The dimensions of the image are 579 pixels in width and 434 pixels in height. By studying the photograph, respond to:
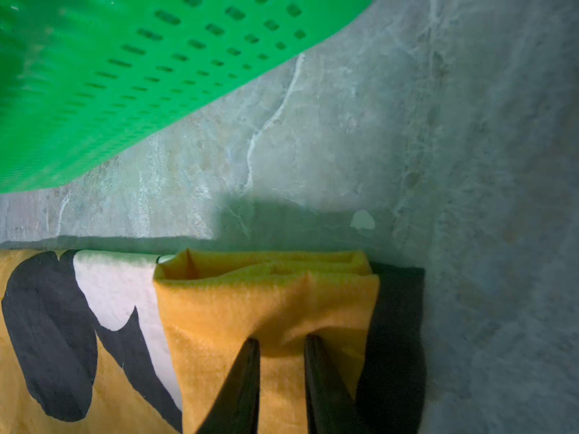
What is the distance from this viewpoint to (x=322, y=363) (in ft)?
0.264

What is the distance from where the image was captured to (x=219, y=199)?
12.1 centimetres

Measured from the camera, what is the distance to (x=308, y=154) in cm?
9.9

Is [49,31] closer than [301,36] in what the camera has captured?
Yes

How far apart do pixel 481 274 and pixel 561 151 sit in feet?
0.117

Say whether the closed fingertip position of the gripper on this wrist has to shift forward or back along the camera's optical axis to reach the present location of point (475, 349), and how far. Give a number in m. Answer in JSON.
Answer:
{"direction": "back", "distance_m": 0.018}

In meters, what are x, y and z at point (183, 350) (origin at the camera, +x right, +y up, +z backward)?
(-0.047, -0.055, -0.105)

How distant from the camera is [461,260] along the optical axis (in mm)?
78

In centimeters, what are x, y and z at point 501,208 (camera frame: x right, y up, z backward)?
(6.0, 0.2, -7.4)

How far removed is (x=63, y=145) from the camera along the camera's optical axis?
121 millimetres

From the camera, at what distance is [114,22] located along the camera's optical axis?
0.186ft

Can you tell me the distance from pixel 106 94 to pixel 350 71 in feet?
0.299

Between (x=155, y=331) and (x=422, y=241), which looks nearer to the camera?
(x=422, y=241)

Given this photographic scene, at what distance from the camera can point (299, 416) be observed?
0.092 metres

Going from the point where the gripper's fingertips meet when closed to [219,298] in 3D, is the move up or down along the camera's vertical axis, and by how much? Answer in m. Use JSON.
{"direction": "up", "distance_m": 0.021}

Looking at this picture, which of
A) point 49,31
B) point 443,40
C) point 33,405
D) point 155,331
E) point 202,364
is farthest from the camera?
point 33,405

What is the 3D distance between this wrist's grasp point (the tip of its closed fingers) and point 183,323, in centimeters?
4.0

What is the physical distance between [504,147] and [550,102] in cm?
1.3

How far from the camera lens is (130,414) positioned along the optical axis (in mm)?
153

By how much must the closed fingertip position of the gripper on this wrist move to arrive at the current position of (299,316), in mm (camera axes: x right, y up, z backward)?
(9, 17, 8)

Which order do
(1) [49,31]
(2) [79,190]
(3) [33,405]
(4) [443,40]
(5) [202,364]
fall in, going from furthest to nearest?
(3) [33,405] > (2) [79,190] > (5) [202,364] > (4) [443,40] > (1) [49,31]

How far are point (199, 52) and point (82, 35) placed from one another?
1.23 inches

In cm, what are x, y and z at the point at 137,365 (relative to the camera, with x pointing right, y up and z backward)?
(-9.5, -8.6, -14.5)

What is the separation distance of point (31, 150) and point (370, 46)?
166 mm

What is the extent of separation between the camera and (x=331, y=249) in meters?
0.095

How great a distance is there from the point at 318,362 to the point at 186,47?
10.3cm

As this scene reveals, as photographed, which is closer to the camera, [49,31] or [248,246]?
[49,31]
